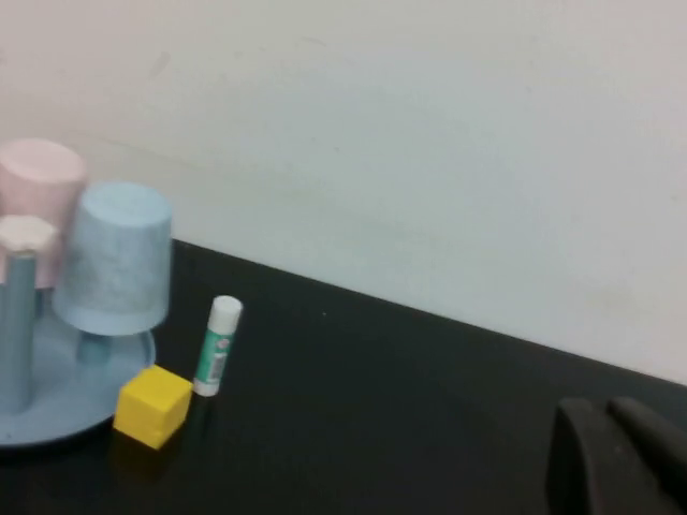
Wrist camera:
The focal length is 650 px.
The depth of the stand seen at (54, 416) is 384 mm.
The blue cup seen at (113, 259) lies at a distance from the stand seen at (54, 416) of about 101 mm.
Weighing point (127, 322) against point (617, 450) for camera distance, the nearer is point (617, 450).
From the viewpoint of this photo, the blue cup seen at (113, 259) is 371 mm away.
